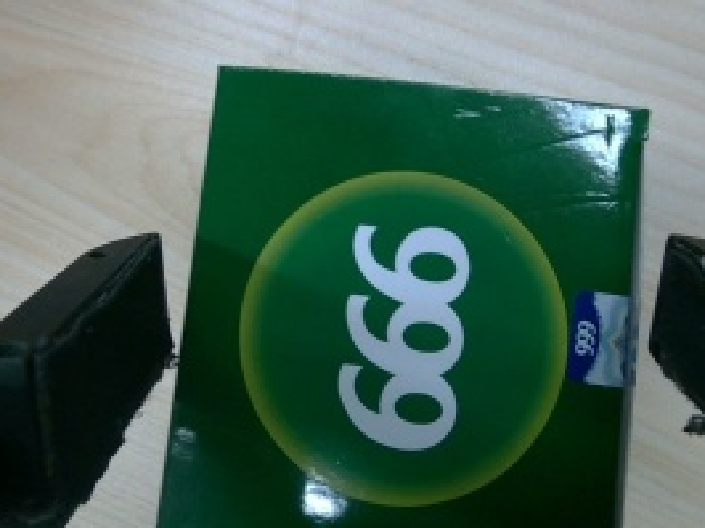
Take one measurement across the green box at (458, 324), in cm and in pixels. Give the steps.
Physical size ≈ 7.1 cm
Edge pixels: (189, 303), (633, 339)
Size in pixels = √((633 − 189)² + (339 − 303)²) = 445 px
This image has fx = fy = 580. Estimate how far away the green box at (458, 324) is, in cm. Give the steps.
Depth = focal length × physical size ÷ size in pixels = 580 × 7.1 ÷ 445 = 9.3 cm
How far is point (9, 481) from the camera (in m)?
0.063
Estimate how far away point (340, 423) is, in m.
0.096
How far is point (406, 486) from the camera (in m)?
0.094
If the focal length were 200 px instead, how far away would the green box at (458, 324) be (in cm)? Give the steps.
Depth = focal length × physical size ÷ size in pixels = 200 × 7.1 ÷ 445 = 3.2 cm
